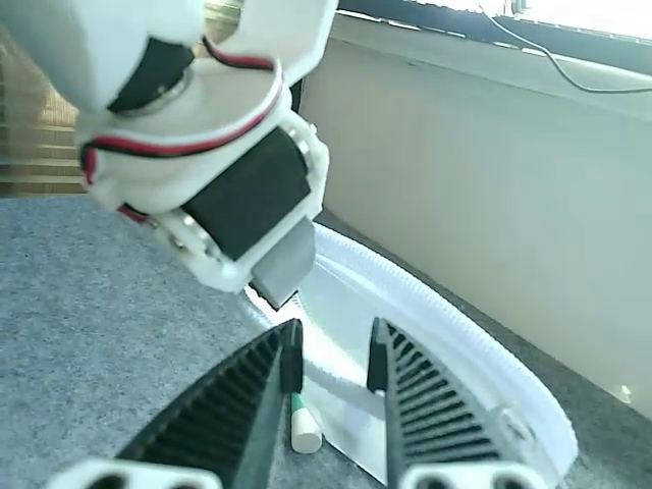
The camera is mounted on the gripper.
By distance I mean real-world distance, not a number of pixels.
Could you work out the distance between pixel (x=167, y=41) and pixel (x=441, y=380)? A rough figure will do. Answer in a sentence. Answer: A straight line from pixel (x=167, y=41) to pixel (x=441, y=380) would be 0.09 m long.
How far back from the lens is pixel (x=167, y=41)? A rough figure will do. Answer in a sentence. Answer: In camera coordinates, pixel (x=167, y=41) has a depth of 0.10 m.
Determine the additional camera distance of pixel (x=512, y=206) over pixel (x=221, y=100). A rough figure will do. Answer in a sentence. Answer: The distance from the camera to pixel (x=512, y=206) minus the distance to pixel (x=221, y=100) comes out to 0.37 m.
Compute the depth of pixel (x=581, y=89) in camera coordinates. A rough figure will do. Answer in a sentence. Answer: In this image, the depth of pixel (x=581, y=89) is roughly 0.37 m.
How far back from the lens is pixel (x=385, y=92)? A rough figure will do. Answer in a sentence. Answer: Relative to the camera, pixel (x=385, y=92) sits at a depth of 0.59 m.
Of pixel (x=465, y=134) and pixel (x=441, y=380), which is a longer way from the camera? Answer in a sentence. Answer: Of pixel (x=465, y=134) and pixel (x=441, y=380), the one with the larger depth is pixel (x=465, y=134).
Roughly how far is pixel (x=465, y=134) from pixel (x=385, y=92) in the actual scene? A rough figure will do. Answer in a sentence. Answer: Pixel (x=465, y=134) and pixel (x=385, y=92) sit about 0.14 m from each other.
